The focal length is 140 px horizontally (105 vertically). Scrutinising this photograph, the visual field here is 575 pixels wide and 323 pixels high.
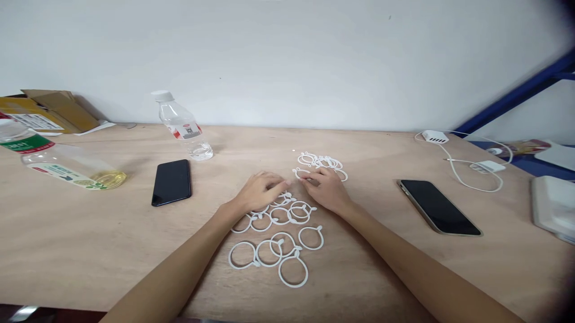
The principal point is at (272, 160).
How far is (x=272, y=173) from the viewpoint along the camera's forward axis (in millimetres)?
317

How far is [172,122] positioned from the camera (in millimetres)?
293

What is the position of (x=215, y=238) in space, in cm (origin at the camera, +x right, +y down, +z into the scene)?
(-8.6, 15.5, 20.9)

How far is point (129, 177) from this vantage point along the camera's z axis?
358mm

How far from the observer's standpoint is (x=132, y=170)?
1.239 feet

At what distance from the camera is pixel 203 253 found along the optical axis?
7.81 inches

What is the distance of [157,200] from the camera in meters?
0.483

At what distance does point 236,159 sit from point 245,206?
213 millimetres

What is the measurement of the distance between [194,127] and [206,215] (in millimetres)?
256

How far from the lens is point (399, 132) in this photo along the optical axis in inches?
22.11

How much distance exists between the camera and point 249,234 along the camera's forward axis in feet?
0.826

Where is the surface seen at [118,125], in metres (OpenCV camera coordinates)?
(-0.649, -0.193, 0.586)

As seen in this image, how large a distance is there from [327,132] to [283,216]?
45.2 cm

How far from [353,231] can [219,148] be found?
447 millimetres

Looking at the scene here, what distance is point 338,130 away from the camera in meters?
0.570

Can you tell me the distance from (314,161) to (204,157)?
12.91 inches

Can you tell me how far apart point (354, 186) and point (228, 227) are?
30.1cm

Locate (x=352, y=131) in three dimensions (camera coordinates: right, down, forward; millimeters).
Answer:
(322, -151, 560)
